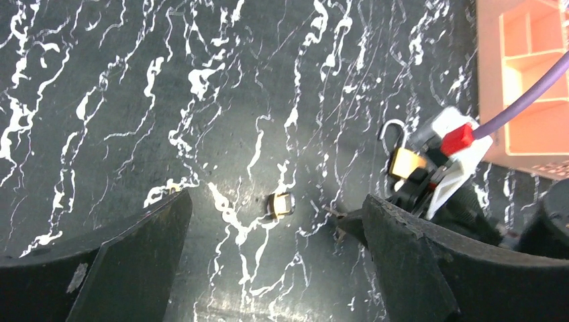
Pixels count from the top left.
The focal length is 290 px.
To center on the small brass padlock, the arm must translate right.
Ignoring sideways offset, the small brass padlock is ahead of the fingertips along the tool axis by 0.176 metres.
